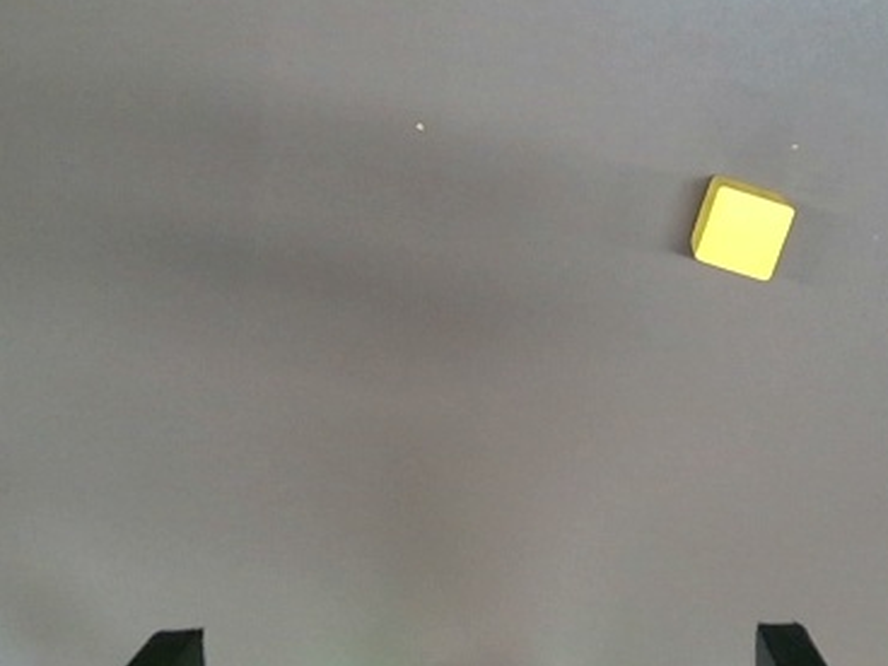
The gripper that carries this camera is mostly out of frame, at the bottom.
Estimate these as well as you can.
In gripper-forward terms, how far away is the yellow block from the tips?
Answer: 42.1 cm
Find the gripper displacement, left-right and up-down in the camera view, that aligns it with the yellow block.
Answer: Right by 13.7 cm, up by 5.8 cm
